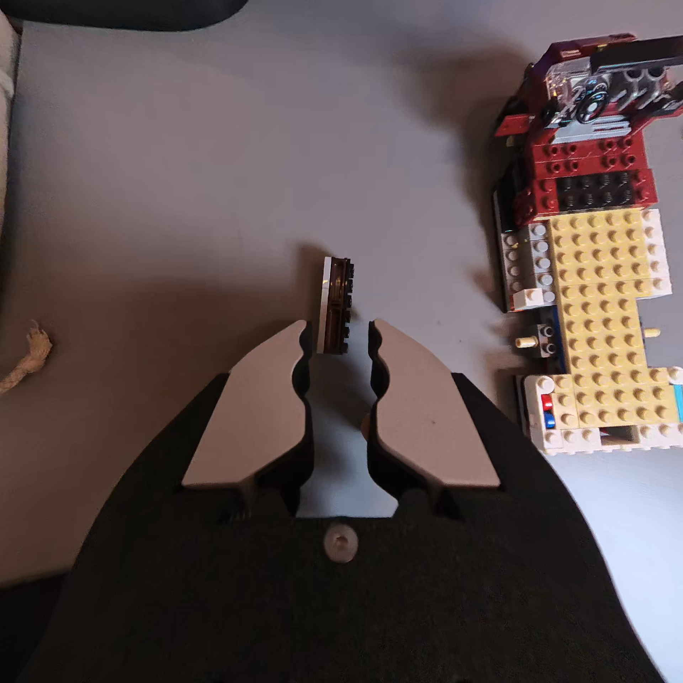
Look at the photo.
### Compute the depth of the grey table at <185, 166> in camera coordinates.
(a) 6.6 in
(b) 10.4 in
a

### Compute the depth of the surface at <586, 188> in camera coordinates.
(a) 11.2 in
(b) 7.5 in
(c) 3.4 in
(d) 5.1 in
d

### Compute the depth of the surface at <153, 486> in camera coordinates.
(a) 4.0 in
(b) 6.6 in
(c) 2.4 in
c

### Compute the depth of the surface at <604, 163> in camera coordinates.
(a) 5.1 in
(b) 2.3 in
a

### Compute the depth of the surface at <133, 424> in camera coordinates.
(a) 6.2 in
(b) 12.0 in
a

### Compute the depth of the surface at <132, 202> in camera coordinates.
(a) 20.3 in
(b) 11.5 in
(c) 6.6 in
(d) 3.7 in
c

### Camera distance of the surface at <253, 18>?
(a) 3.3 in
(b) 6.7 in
b

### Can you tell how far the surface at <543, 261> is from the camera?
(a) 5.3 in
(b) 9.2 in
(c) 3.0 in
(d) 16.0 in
a

